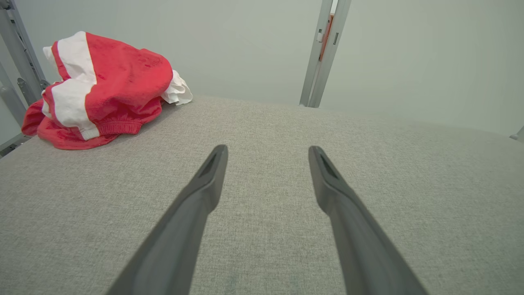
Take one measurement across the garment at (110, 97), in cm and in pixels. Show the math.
Actual size: about 15.8 cm
Edge pixels: (97, 146), (125, 43)
Apparent size = sqrt((125 - 97)^2 + (146 - 43)^2) = 107 px
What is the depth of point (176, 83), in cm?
37.2
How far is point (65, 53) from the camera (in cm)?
26.7
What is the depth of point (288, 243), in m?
0.186
